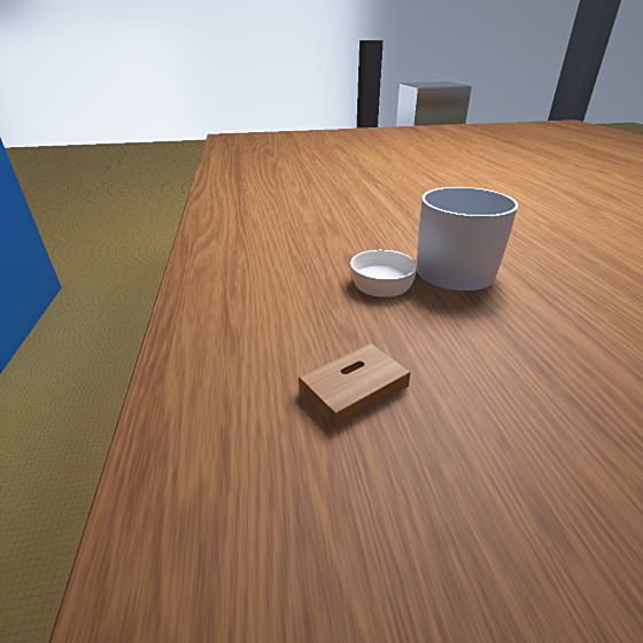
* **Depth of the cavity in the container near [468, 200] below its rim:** 7.0 cm
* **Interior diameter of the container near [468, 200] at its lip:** 8.5 cm
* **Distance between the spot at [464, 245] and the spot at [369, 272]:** 10.0 cm
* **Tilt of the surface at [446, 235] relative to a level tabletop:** 89°
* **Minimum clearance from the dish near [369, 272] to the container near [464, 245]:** 1.0 cm
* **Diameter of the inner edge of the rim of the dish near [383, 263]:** 6.3 cm
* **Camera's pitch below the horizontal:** 34°
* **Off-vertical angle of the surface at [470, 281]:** 5°
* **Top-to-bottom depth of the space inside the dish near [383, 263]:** 1.7 cm
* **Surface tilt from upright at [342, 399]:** 90°
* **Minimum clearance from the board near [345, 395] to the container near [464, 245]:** 13.8 cm
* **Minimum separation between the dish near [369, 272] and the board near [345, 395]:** 9.1 cm
